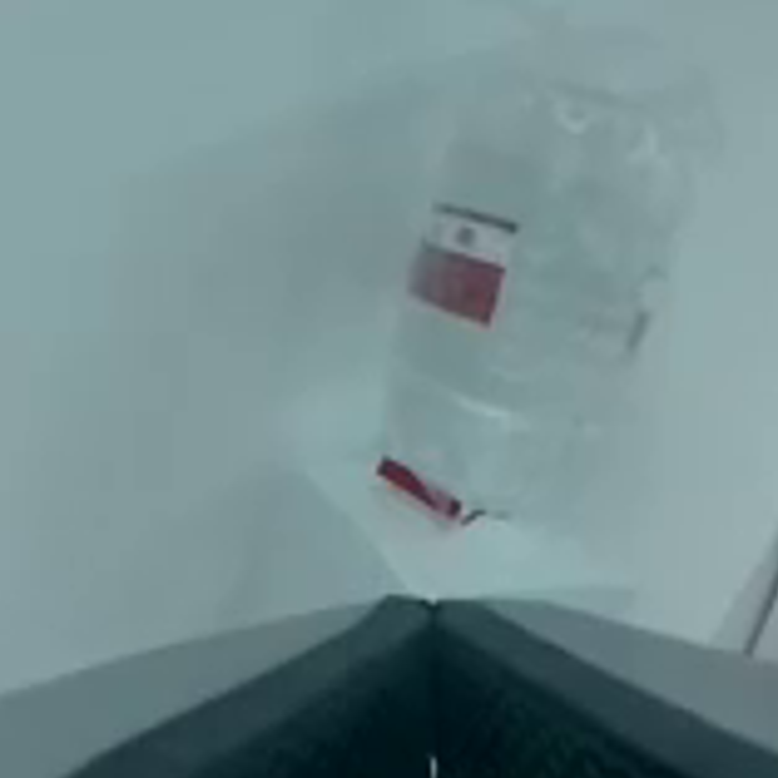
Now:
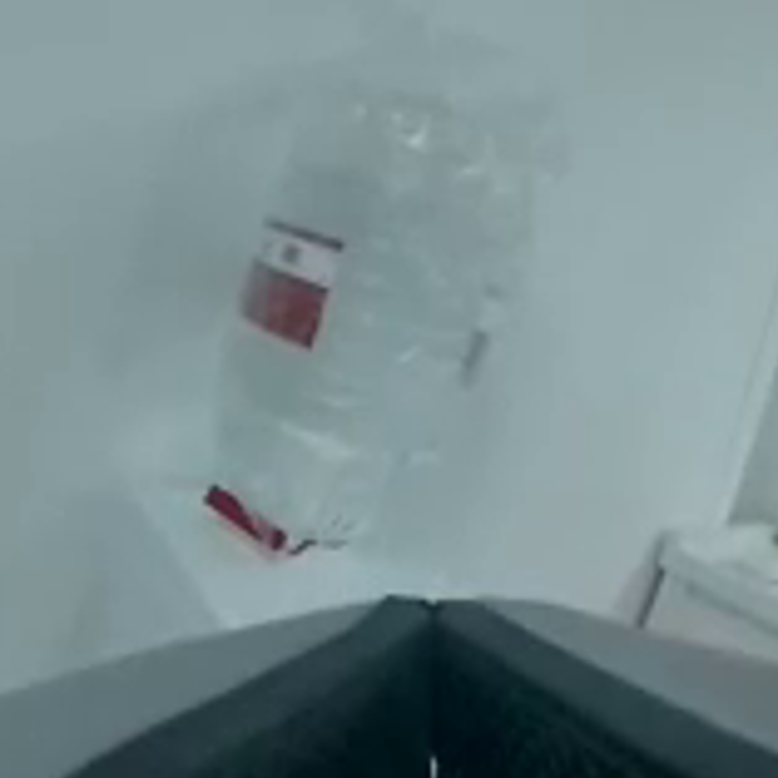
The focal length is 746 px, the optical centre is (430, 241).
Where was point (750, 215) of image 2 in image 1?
out of view
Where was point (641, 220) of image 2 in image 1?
[773, 207]
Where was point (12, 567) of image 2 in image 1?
[184, 539]
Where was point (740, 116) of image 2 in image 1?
out of view
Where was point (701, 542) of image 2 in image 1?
out of view
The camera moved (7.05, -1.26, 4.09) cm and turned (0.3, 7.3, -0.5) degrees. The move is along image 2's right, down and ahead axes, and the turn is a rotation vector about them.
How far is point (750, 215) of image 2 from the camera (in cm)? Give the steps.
Match in image 1: out of view, so can't triangulate
Depth ≈ 144.6 cm
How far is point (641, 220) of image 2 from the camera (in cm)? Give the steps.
Match in image 1: (773, 207)
Lens distortion: too large to triangulate
Depth ≈ 122.9 cm
